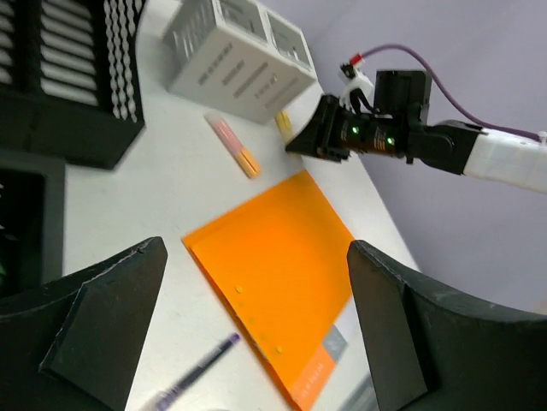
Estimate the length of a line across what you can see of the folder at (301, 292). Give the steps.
Actual span ≈ 24.5 cm
Edge pixels: (244, 204), (341, 352)
Span in the image = √((341 - 244)² + (352 - 204)²) = 177 px
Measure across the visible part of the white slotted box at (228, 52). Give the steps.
Actual span ≈ 23.7 cm
Edge pixels: (166, 32), (313, 81)
Span in the image = √((313 - 166)² + (81 - 32)²) = 155 px
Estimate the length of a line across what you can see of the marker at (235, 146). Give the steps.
Actual span ≈ 11.9 cm
Edge pixels: (210, 112), (257, 175)
Span in the image = √((257 - 210)² + (175 - 112)²) = 79 px
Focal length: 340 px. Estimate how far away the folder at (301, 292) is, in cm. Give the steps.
Depth = focal length · actual span / span in the image = 340 · 24.5 / 177 = 47.1 cm
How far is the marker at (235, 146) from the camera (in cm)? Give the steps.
Depth = focal length · actual span / span in the image = 340 · 11.9 / 79 = 51.2 cm
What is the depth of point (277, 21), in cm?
52.6
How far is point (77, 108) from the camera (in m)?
0.274
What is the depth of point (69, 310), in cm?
8.1
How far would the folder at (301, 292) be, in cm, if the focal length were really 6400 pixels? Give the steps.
Depth = focal length · actual span / span in the image = 6400 · 24.5 / 177 = 885.9 cm
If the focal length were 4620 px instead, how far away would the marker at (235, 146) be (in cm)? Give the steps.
Depth = focal length · actual span / span in the image = 4620 · 11.9 / 79 = 695.9 cm
